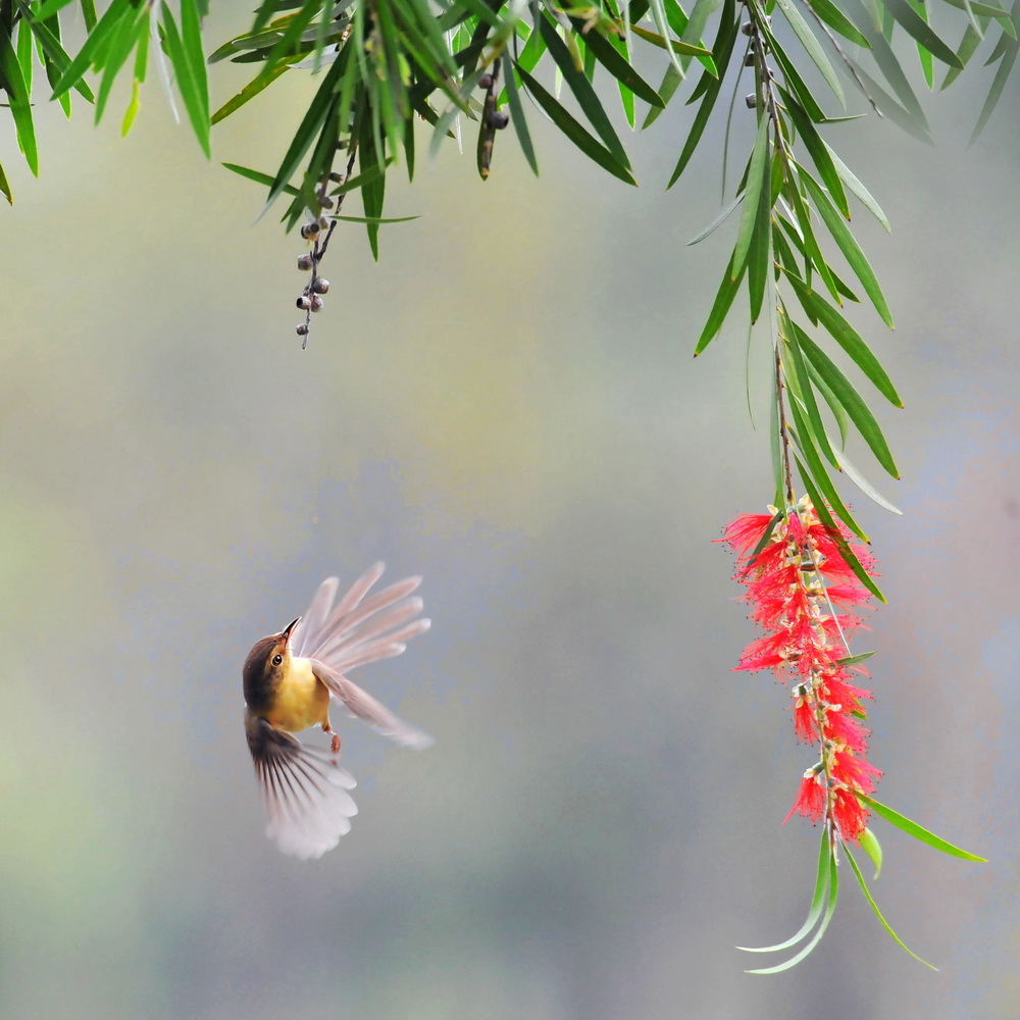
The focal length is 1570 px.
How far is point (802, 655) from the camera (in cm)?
51.9
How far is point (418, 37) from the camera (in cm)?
44.8
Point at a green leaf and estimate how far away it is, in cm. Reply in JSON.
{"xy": [752, 198], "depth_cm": 50.0}
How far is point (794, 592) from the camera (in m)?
0.52
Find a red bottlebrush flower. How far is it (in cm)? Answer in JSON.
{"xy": [811, 650], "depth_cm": 51.6}
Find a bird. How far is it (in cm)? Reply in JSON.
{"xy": [307, 700], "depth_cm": 65.3}
